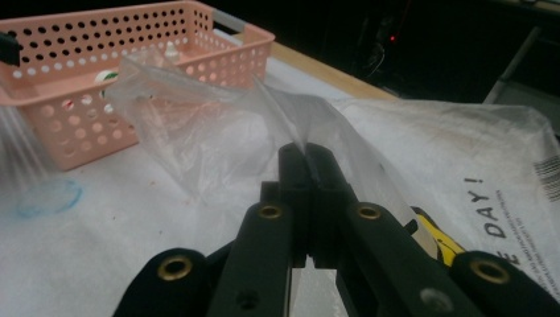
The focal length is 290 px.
The surface at column 461, row 122 from the surface at column 474, row 128, distance (mm)? About 13 millimeters.
Determine whether the surface at column 415, row 54 is positioned farther from the camera than the surface at column 461, row 122. Yes.
which is deeper the surface at column 521, row 81 or the surface at column 451, row 123 The surface at column 521, row 81.
In this photo, does the surface at column 374, row 79 lie less than 900 millimeters from the point the shot was taken from? No.
Tell me the distance from the viewpoint to the surface at column 474, row 128. In mm, please. About 268 millimeters.
The surface at column 296, row 99 is how far from the camera (mm)? About 163 millimeters.
